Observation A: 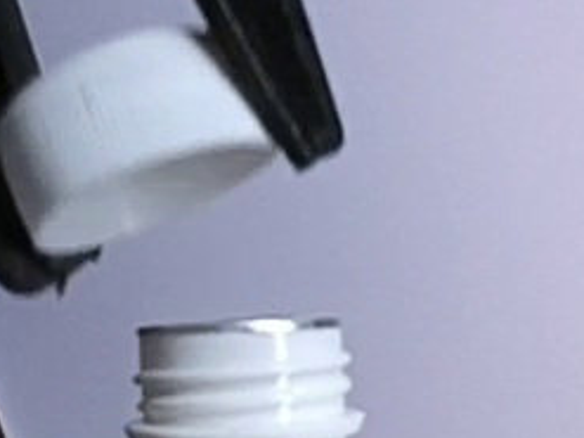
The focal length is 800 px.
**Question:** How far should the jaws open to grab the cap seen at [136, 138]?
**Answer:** 0.021 m, roughly.

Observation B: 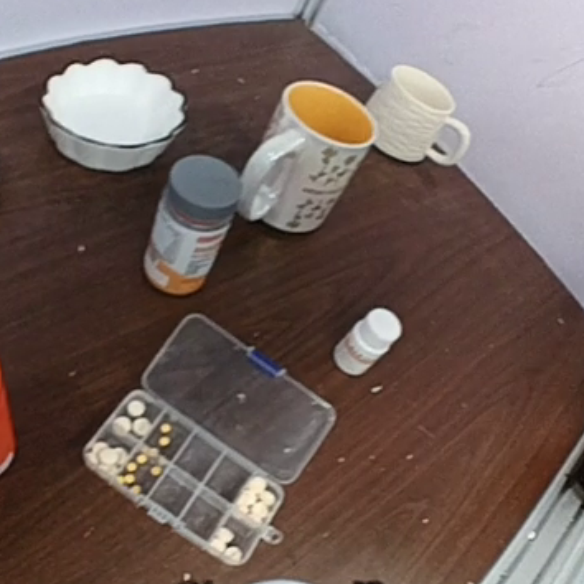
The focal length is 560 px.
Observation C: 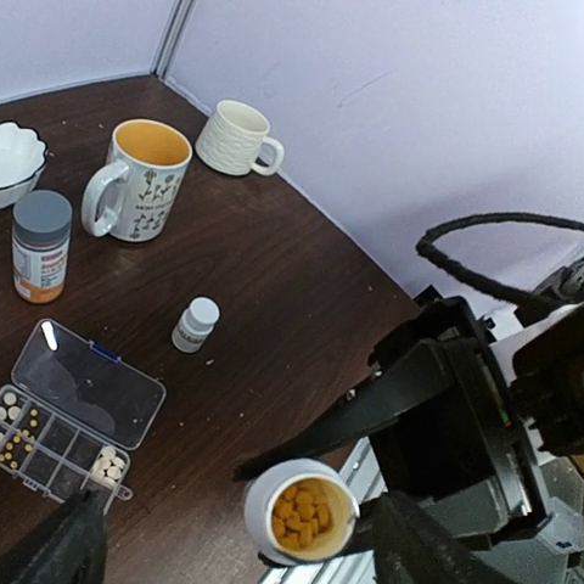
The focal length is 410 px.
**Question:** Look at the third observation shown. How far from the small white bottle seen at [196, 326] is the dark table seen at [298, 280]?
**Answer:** The distance is about 0.213 m.

